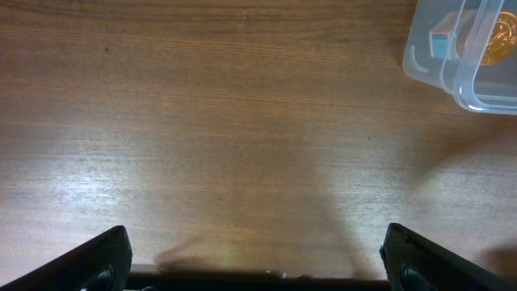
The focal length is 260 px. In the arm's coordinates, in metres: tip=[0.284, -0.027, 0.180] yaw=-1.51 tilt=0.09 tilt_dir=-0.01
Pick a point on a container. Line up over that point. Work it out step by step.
Container: at (460, 56)
Going straight down, the gripper lands at: (257, 112)
Gap right in the picture ≈ 0.129 m
Gap up in the picture ≈ 0.061 m
Picture right, in the arm's axes = (cos(yaw), sin(yaw)) = (cos(-1.51), sin(-1.51)) = (0.061, -0.998)
Picture up, in the arm's axes = (-sin(yaw), cos(yaw)) = (0.998, 0.061)
Move = gap right · picture right + gap up · picture up = 0.129 · (0.061, -0.998) + 0.061 · (0.998, 0.061) = (0.069, -0.125) m
Goal = tip + move = (0.284, -0.027) + (0.069, -0.125) = (0.353, -0.152) m
Length of the move = √(0.069² + (-0.125)²) = 0.143 m
Lined up already (within 0.02 m)? 0.143 ≥ 0.02, so no
